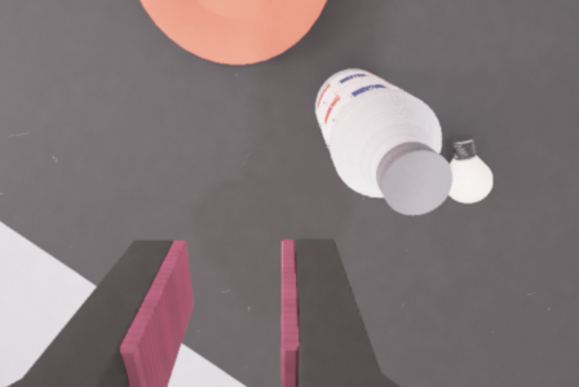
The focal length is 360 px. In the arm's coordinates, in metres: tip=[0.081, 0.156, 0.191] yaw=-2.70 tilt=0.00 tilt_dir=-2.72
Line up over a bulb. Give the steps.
Bulb: at (468, 171)
Spot straight below the gripper: (271, 89)
Gap right in the picture ≈ 0.161 m
Gap up in the picture ≈ -0.061 m
Picture right, in the arm's axes = (cos(yaw), sin(yaw)) = (cos(-2.70), sin(-2.70)) = (-0.904, -0.427)
Picture up, in the arm's axes = (-sin(yaw), cos(yaw)) = (0.427, -0.904)
Move = gap right · picture right + gap up · picture up = 0.161 · (-0.904, -0.427) + (-0.061) · (0.427, -0.904) = (-0.172, -0.014) m
Target = tip + move = (0.081, 0.156) + (-0.172, -0.014) = (-0.091, 0.142) m
Distance to move = √((-0.172)² + (-0.014)²) = 0.173 m
Lined up to begin with (within 0.02 m)? 0.173 ≥ 0.02, so no
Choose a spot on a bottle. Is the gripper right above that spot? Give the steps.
Bottle: at (380, 133)
Spot straight below the gripper: (271, 89)
Gap right in the picture ≈ 0.056 m
Gap up in the picture ≈ 0.000 m
Picture right, in the arm's axes = (cos(yaw), sin(yaw)) = (cos(-2.70), sin(-2.70)) = (-0.904, -0.427)
Picture up, in the arm's axes = (-sin(yaw), cos(yaw)) = (0.427, -0.904)
Move = gap right · picture right + gap up · picture up = 0.056 · (-0.904, -0.427) + 0.000 · (0.427, -0.904) = (-0.051, -0.024) m
Target = tip + move = (0.081, 0.156) + (-0.051, -0.024) = (0.030, 0.132) m
Distance to move = √((-0.051)² + (-0.024)²) = 0.056 m
Lined up (within 0.02 m)? 0.056 ≥ 0.02, so no
